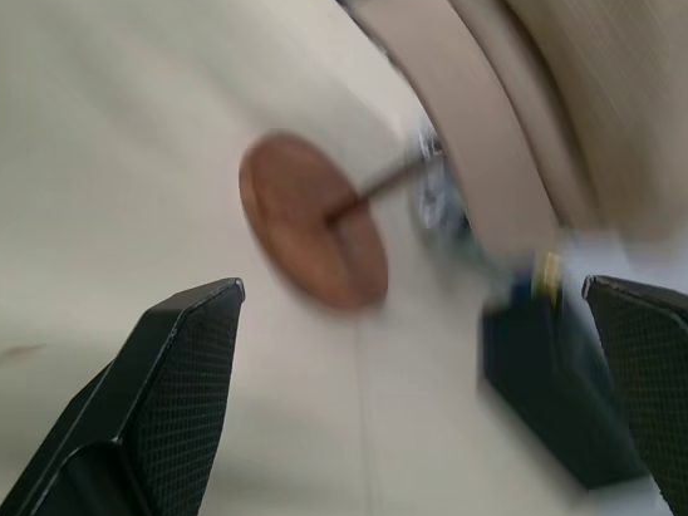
hey which is further back, the surface at (332, 239) or the surface at (486, 322) -> The surface at (486, 322) is farther.
Distance between the surface at (486, 322) and the surface at (350, 398) please
Give it in m. -> 0.275 m or so.
In this picture, how far from the camera is the surface at (214, 352), in m? -> Roughly 0.085 m.
